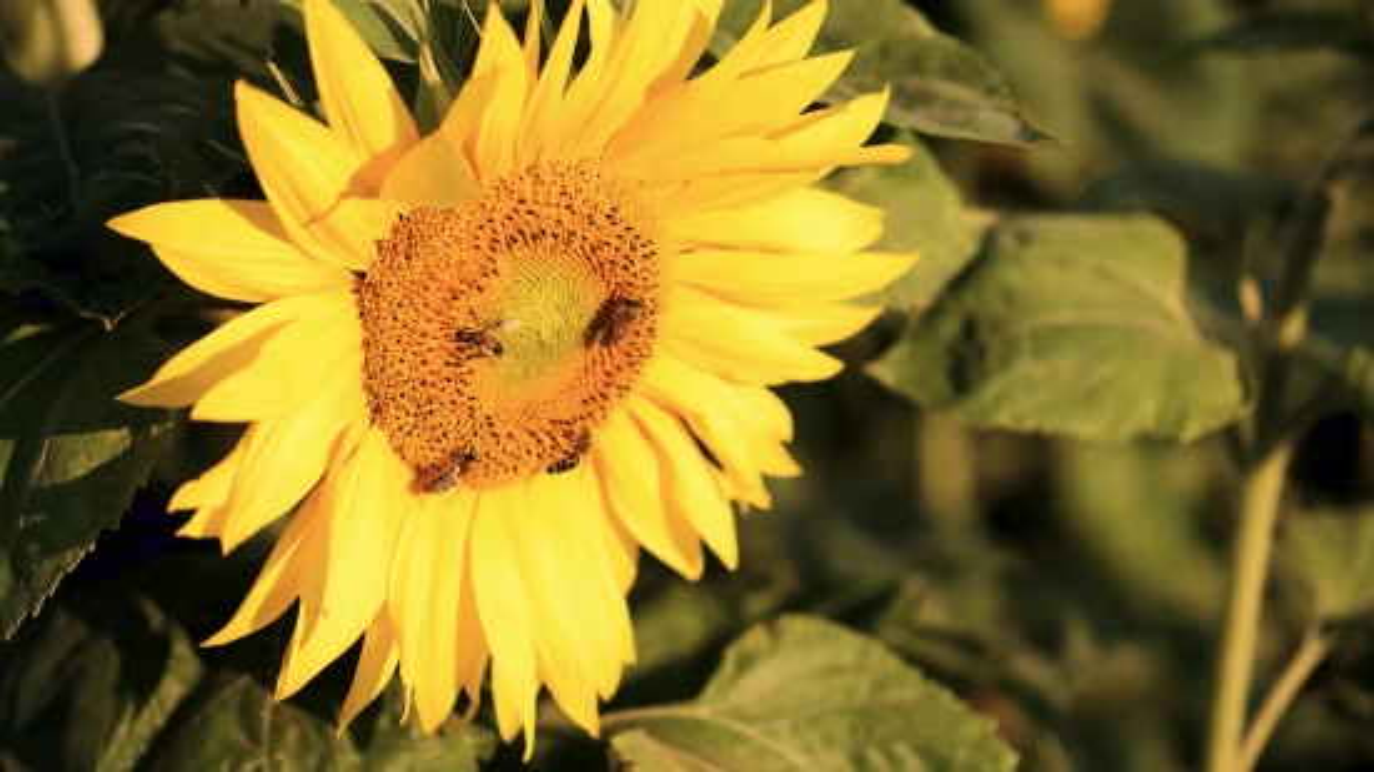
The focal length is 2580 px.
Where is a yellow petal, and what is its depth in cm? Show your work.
Location: (348, 558)
Endpoints: (293, 693), (385, 435)
Size in pixels = sqrt((385 - 293)^2 + (693 - 435)^2) = 274 px
Physical size ≈ 5.7 cm
Distance from the camera = focal length * physical size / size in pixels = 2580 * 5.7 / 274 = 53.7 cm
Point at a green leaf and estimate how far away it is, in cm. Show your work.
Location: (1070, 336)
Endpoints: (910, 331), (1230, 351)
Size in pixels = sqrt((1230 - 910)^2 + (351 - 331)^2) = 321 px
Physical size ≈ 8.8 cm
Distance from the camera = focal length * physical size / size in pixels = 2580 * 8.8 / 321 = 70.7 cm
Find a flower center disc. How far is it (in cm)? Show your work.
Location: (510, 323)
Endpoints: (403, 458), (625, 181)
Size in pixels = sqrt((625 - 403)^2 + (458 - 181)^2) = 355 px
Physical size ≈ 7.8 cm
Distance from the camera = focal length * physical size / size in pixels = 2580 * 7.8 / 355 = 56.7 cm
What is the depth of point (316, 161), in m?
0.506
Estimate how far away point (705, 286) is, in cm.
58.1
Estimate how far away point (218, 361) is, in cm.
50.5
